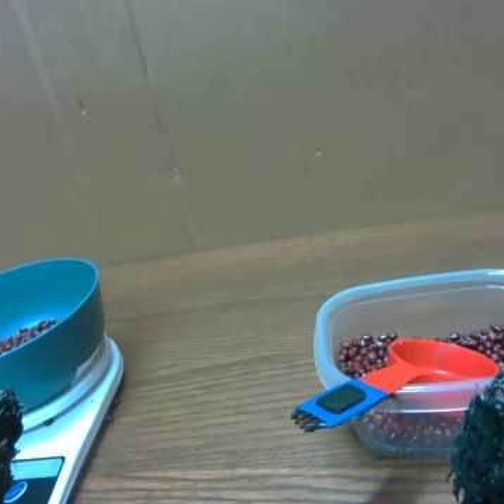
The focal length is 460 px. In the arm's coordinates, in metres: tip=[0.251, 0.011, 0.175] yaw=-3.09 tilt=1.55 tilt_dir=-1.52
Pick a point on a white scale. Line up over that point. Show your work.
White scale: pixel (62, 426)
Where the gripper would land: below the picture
Gap right in the picture ≈ -0.177 m
Gap up in the picture ≈ 0.184 m
Picture right, in the arm's axes = (cos(yaw), sin(yaw)) = (cos(-3.09), sin(-3.09)) = (-0.999, -0.052)
Picture up, in the arm's axes = (-sin(yaw), cos(yaw)) = (0.052, -0.999)
Move = gap right · picture right + gap up · picture up = -0.177 · (-0.999, -0.052) + 0.184 · (0.052, -0.999) = (0.186, -0.175) m
New position = tip + move = (0.251, 0.011) + (0.186, -0.175) = (0.437, -0.164) m
Distance to move = √(0.186² + (-0.175)²) = 0.255 m
Lined up already (within 0.02 m)? 0.255 ≥ 0.02, so no
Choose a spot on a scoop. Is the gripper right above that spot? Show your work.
Scoop: pixel (430, 361)
Where the gripper would land: below the picture
Gap right in the picture ≈ 0.091 m
Gap up in the picture ≈ 0.155 m
Picture right, in the arm's axes = (cos(yaw), sin(yaw)) = (cos(-3.09), sin(-3.09)) = (-0.999, -0.052)
Picture up, in the arm's axes = (-sin(yaw), cos(yaw)) = (0.052, -0.999)
Move = gap right · picture right + gap up · picture up = 0.091 · (-0.999, -0.052) + 0.155 · (0.052, -0.999) = (-0.083, -0.160) m
New position = tip + move = (0.251, 0.011) + (-0.083, -0.160) = (0.168, -0.149) m
Distance to move = √((-0.083)² + (-0.160)²) = 0.180 m
Lined up (within 0.02 m)? 0.180 ≥ 0.02, so no
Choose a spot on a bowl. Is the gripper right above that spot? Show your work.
Bowl: pixel (46, 289)
Where the gripper would land: below the picture
Gap right in the picture ≈ -0.221 m
Gap up in the picture ≈ 0.314 m
Picture right, in the arm's axes = (cos(yaw), sin(yaw)) = (cos(-3.09), sin(-3.09)) = (-0.999, -0.052)
Picture up, in the arm's axes = (-sin(yaw), cos(yaw)) = (0.052, -0.999)
Move = gap right · picture right + gap up · picture up = -0.221 · (-0.999, -0.052) + 0.314 · (0.052, -0.999) = (0.237, -0.302) m
New position = tip + move = (0.251, 0.011) + (0.237, -0.302) = (0.488, -0.291) m
Distance to move = √(0.237² + (-0.302)²) = 0.384 m
Lined up (within 0.02 m)? 0.384 ≥ 0.02, so no
